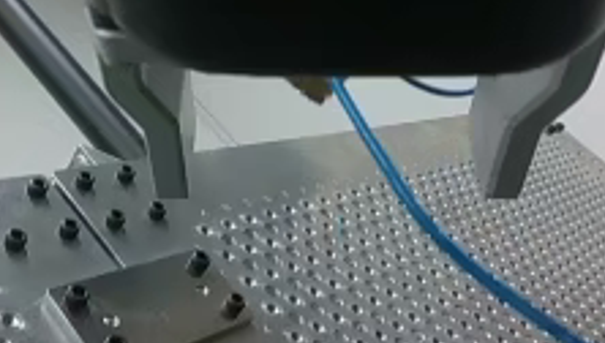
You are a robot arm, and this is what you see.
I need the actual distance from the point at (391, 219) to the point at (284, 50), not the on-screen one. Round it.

0.51 metres

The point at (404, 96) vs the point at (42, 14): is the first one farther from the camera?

nope

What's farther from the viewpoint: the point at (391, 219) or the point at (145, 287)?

the point at (391, 219)

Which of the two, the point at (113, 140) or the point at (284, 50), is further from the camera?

the point at (113, 140)

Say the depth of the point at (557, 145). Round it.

0.93 metres

